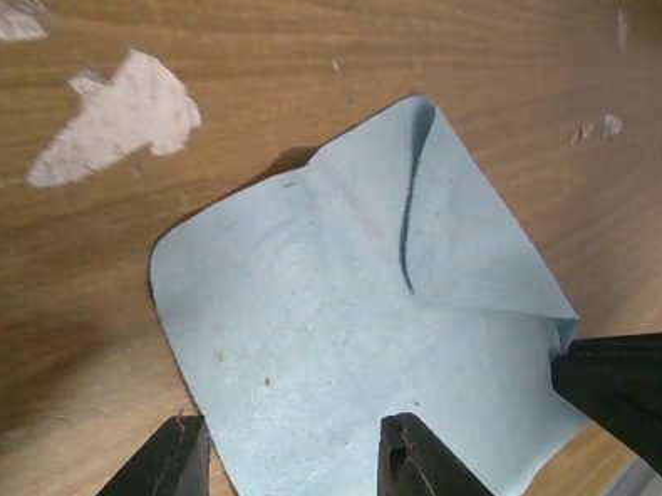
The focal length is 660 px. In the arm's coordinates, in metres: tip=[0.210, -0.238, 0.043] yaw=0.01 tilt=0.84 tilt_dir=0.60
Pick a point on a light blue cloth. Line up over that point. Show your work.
Light blue cloth: pixel (367, 285)
Where the gripper would land: (164, 406)
Offset right in the picture ~ 0.056 m
Offset up in the picture ~ 0.017 m
Picture right, in the arm's axes = (cos(yaw), sin(yaw)) = (cos(0.01), sin(0.01)) = (1.000, 0.010)
Picture up, in the arm's axes = (-sin(yaw), cos(yaw)) = (-0.010, 1.000)
Move = offset right * picture right + offset up * picture up = 0.056 * (1.000, 0.010) + 0.017 * (-0.010, 1.000) = (0.056, 0.018) m
Goal = tip + move = (0.210, -0.238) + (0.056, 0.018) = (0.266, -0.220) m
Length of the move = sqrt(0.056**2 + 0.018**2) = 0.059 m
Lined up already (within 0.02 m)? 0.059 >= 0.02, so no
